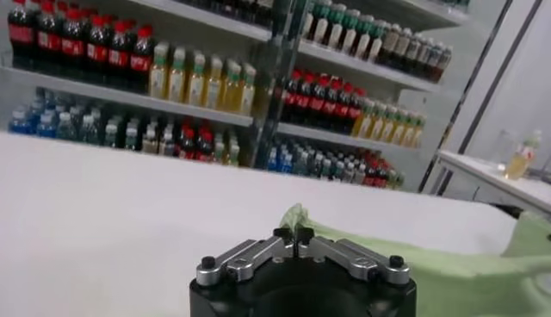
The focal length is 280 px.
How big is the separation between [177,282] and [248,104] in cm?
102.6

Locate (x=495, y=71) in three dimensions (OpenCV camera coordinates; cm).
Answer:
(180.2, -74.6, 230.6)

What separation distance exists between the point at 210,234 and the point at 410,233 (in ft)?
1.182

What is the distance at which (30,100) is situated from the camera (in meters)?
1.214

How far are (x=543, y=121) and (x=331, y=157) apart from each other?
2545mm

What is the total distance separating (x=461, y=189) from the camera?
2.631m

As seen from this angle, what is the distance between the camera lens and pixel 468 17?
1.407 m

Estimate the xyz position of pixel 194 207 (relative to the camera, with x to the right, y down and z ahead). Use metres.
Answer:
(-0.113, 0.061, 0.395)

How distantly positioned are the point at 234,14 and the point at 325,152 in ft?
2.757

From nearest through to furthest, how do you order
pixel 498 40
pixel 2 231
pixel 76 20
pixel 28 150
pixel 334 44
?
pixel 2 231 → pixel 28 150 → pixel 76 20 → pixel 334 44 → pixel 498 40

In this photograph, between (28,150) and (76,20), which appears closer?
(28,150)

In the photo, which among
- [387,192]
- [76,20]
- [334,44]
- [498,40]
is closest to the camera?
[387,192]

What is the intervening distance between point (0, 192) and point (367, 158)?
60.78 inches

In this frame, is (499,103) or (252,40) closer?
(252,40)

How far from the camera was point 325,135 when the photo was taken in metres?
1.361

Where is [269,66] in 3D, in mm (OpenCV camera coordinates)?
(-23, -386, 1139)

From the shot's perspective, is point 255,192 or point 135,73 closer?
point 255,192

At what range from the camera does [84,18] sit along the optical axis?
1002 mm

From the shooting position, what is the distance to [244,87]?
120.6 cm

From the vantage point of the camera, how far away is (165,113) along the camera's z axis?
1.359 meters

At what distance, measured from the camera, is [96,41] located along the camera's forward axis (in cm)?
99.8

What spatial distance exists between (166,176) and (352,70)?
4.726 ft

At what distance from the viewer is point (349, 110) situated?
54.67 inches
